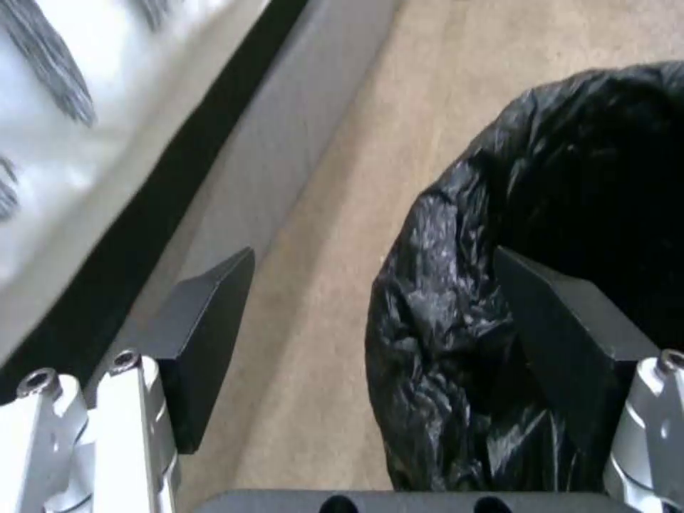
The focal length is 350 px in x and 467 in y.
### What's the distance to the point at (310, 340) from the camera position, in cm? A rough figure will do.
47

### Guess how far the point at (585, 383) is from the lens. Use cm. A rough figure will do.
8

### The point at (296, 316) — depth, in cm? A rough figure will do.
49

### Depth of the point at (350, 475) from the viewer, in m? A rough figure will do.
0.38

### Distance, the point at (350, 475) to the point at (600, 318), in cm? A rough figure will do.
34

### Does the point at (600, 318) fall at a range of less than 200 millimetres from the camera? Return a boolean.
true

